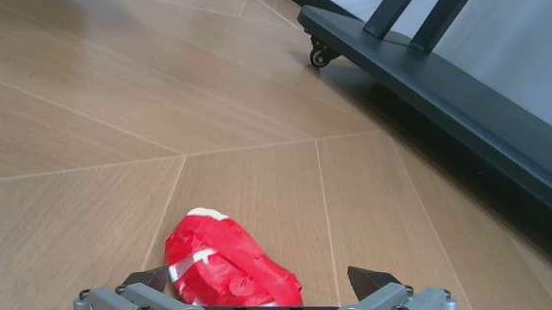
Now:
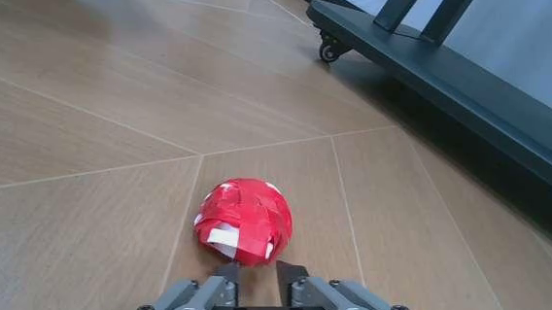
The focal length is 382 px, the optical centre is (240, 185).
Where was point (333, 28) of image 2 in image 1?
[324, 35]
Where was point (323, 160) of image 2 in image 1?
[305, 163]
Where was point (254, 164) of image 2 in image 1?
[236, 165]
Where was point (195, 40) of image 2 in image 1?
[187, 43]
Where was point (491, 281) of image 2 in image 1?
[464, 282]
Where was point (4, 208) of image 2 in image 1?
out of view
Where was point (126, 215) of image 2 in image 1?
[108, 210]
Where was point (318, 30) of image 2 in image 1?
[309, 36]
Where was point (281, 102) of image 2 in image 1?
[268, 105]
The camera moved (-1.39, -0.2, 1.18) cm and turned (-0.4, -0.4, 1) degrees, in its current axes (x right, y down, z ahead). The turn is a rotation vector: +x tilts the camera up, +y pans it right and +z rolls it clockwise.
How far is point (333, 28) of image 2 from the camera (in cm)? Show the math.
Same point in image 1: (324, 35)
Lens distortion: small
Corrected for the turn = (324, 35) rotated by (0.4, 0.4, -1) degrees = (324, 30)
Shift in x = 324 - 333 = -9 px, too small to triangulate
Depth ≈ 61.5 cm
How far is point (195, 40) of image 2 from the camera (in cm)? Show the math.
Same point in image 1: (187, 43)
Lens distortion: small
Corrected for the turn = (187, 43) rotated by (0.4, 0.4, -1) degrees = (187, 41)
Shift in x = 187 - 195 = -8 px, too small to triangulate
Depth ≈ 53.0 cm
